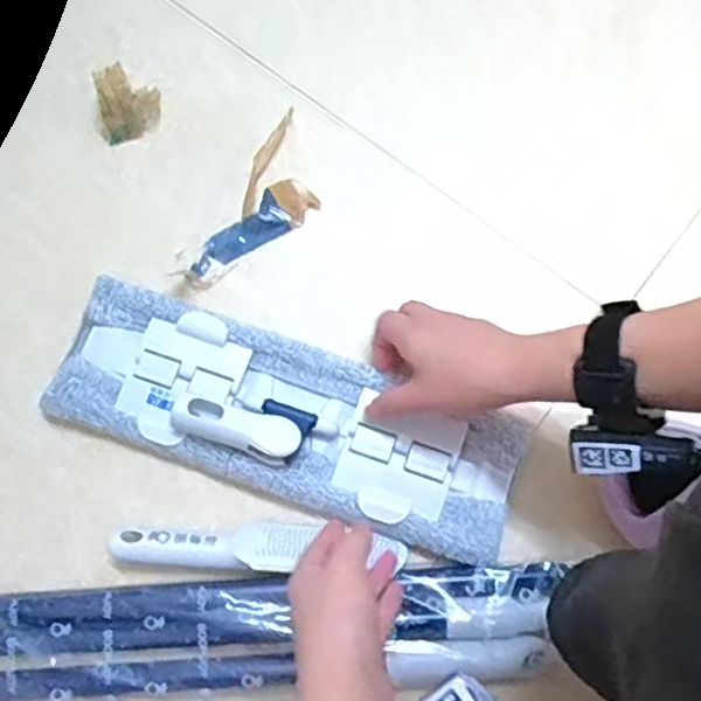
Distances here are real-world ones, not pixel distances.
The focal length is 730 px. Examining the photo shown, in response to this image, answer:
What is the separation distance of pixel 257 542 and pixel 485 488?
0.569 ft

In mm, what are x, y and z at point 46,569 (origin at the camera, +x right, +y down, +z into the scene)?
(-229, 165, 547)

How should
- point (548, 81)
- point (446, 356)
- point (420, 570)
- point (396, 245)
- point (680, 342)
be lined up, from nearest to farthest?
1. point (680, 342)
2. point (446, 356)
3. point (420, 570)
4. point (396, 245)
5. point (548, 81)

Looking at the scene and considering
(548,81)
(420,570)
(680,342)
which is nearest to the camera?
(680,342)

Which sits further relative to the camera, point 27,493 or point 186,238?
point 186,238

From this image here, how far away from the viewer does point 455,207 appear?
62.1cm

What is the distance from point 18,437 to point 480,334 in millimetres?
366

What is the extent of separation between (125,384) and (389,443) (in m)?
0.208

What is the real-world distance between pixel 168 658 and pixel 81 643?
63mm

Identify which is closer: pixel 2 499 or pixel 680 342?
pixel 680 342

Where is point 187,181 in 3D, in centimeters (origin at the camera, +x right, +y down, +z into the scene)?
(-14.1, -14.6, 63.1)

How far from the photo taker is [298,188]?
61.3 centimetres

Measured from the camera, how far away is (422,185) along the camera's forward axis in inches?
24.48

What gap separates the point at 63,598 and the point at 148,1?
519 mm

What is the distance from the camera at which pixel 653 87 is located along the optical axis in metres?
0.711

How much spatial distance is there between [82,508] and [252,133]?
34.3cm

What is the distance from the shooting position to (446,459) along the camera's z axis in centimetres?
55.1

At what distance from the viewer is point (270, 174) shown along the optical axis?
2.031 ft

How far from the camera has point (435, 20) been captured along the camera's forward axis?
70.5 centimetres

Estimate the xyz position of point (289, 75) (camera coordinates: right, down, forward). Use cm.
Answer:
(-5.6, -24.9, 66.0)

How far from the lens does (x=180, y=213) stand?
0.627m

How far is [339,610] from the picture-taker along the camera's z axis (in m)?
0.391
